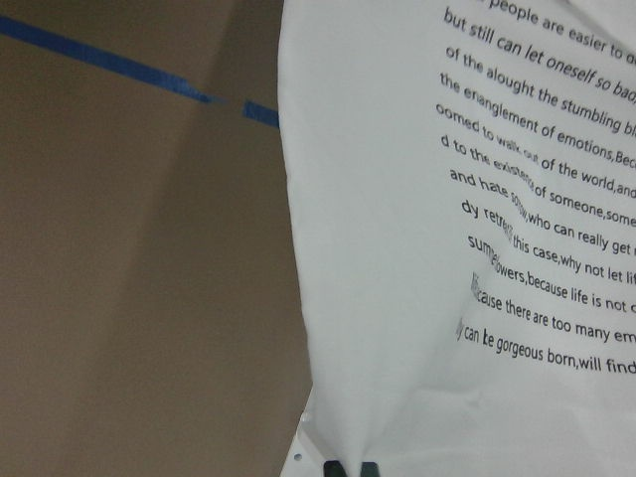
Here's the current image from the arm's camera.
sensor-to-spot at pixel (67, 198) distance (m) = 0.274
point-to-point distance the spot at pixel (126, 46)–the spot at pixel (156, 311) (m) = 0.162
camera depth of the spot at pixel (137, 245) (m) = 0.286
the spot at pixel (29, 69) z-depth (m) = 0.259
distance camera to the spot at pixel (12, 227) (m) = 0.270
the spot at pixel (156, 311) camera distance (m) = 0.295
